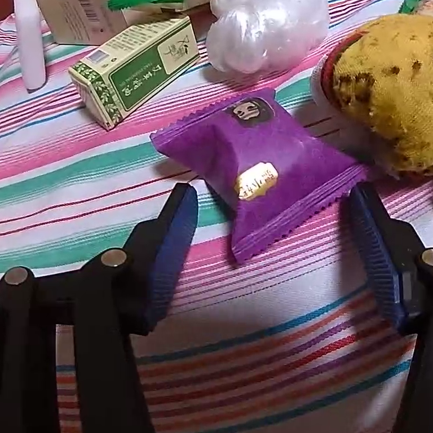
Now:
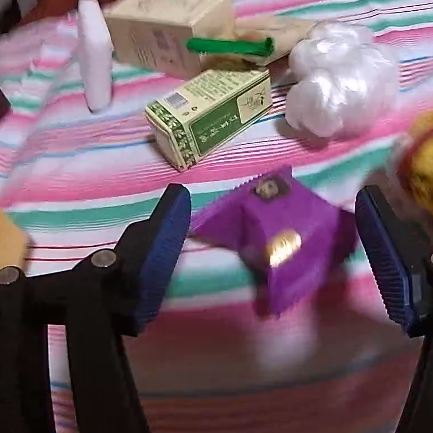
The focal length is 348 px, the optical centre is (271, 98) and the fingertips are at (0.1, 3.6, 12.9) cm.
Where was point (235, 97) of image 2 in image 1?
[156, 45]
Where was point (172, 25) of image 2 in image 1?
out of view
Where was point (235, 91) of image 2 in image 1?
[155, 39]
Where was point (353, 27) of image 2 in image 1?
out of view
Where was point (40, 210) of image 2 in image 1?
out of view
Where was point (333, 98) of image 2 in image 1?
[251, 28]
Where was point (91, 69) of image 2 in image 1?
[23, 47]
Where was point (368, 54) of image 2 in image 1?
out of view
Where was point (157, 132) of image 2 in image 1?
[83, 92]
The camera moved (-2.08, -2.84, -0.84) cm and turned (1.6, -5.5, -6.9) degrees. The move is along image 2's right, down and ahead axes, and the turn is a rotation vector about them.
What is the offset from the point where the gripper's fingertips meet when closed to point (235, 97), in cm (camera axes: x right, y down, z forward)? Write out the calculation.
Same point in image 1: (156, 45)
Lens distortion: small
Corrected for the turn = (156, 45) rotated by (-1.6, 5.5, 6.9) degrees = (199, 45)
Shift in y = 45 - 97 = -52 px
Pixels from centre = 45 - 98 = -53 px
Depth = (focal length × move down - pixels from centre × move ahead) / shift = (348 × (-2.84) - (-53) × (-0.84)) / (-52) = (-988.32 - 44.52) / (-52) = -1032.84 / (-52) = 19.9 cm
Right of the camera = (x - centre x) × depth / focal length = (235 - 271) × 19.9 / 348 = -2.1 cm
Down from the camera = (y - centre y) × depth / focal length = (97 - 98) × 19.9 / 348 = -0.1 cm
From the fingertips = (right, down, depth) - fingertips = (-2.1, -0.1, 19.9) - (0.1, 3.6, 12.9) = (-2.2, -3.7, 7.0) cm
If I closed now, would that point be between the fingertips? no
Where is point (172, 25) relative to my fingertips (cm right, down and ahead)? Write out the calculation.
Same point in image 1: out of view, so can't triangulate
Depth by eye ≈ 22.1 cm
Right of the camera ≈ -6.5 cm
Down from the camera ≈ -4.9 cm
From the fingertips = (right, down, depth) - fingertips = (-6.5, -4.9, 22.1) - (0.1, 3.6, 12.9) = (-6.6, -8.5, 9.2) cm
If I closed now, would that point be between the fingertips? no
